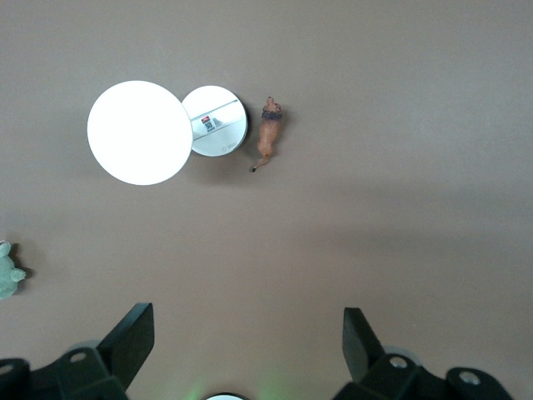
How wide must the gripper open to fit around the white round disc at [139, 131]? Measure in millimeters.
Answer: 117 mm
